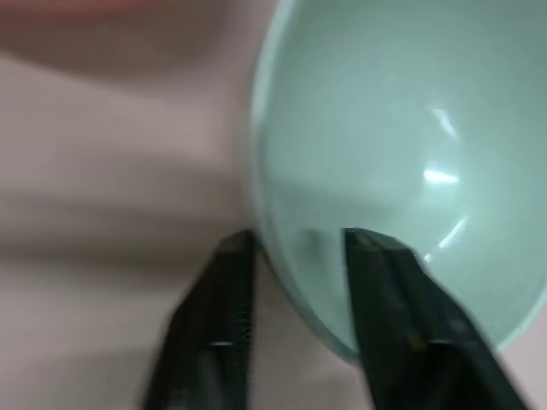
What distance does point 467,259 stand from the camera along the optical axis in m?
0.131

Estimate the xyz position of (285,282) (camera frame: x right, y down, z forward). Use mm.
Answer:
(4, 19, 82)

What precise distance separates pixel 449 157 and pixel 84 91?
0.406 feet

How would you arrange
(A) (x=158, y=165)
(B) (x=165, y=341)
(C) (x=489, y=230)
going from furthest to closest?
1. (C) (x=489, y=230)
2. (A) (x=158, y=165)
3. (B) (x=165, y=341)

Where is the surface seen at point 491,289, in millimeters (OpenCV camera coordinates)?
(84, 32, 126)

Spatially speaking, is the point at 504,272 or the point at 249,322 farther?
the point at 504,272

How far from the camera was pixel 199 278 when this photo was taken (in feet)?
0.246

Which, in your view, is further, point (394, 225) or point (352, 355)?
point (394, 225)

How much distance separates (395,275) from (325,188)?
0.141ft

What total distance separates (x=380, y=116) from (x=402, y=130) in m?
0.011

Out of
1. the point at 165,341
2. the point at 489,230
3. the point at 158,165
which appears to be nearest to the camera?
the point at 165,341

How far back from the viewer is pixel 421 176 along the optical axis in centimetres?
12.6

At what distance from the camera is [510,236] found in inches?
5.04

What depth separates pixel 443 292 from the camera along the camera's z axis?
67 millimetres

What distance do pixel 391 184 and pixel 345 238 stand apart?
0.151ft

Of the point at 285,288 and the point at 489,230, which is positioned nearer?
the point at 285,288

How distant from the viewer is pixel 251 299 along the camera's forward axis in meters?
0.079

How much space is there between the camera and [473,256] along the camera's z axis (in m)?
0.131

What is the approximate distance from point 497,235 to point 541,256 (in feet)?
0.049

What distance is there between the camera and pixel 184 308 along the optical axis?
0.069m

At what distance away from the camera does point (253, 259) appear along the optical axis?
0.260ft

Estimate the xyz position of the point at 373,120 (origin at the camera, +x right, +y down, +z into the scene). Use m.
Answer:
(0.035, -0.028, 0.113)
